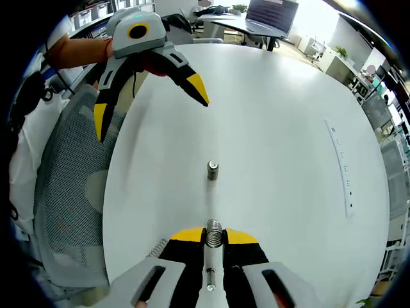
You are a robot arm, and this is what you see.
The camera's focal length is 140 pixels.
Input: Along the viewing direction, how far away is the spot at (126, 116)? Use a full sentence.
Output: In camera coordinates, the spot at (126, 116) has a depth of 28.3 centimeters.
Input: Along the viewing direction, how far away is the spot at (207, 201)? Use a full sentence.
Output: In camera coordinates, the spot at (207, 201) has a depth of 21.9 centimeters.
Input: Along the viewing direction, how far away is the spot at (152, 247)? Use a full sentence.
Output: In camera coordinates, the spot at (152, 247) has a depth of 18.7 centimeters.
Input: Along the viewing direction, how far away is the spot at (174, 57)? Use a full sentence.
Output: In camera coordinates, the spot at (174, 57) has a depth of 14.5 centimeters.
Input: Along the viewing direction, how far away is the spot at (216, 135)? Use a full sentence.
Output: In camera coordinates, the spot at (216, 135) has a depth of 26.3 centimeters.
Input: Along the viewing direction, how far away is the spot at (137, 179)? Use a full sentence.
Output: In camera coordinates, the spot at (137, 179) has a depth of 22.9 centimeters.
